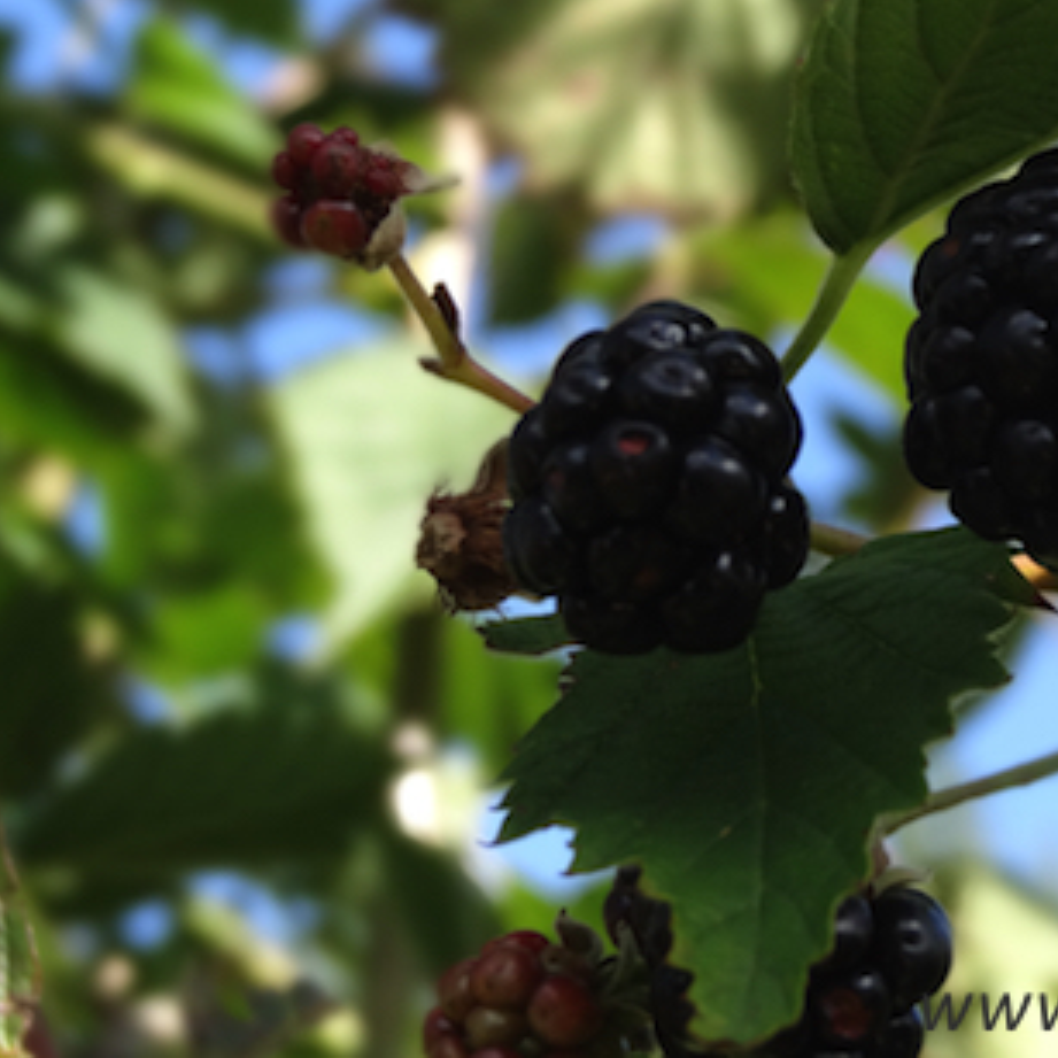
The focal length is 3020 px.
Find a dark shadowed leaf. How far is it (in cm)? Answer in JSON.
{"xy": [770, 759], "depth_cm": 14.4}
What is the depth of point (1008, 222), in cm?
15.3
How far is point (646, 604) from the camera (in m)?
0.143
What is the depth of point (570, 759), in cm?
14.7
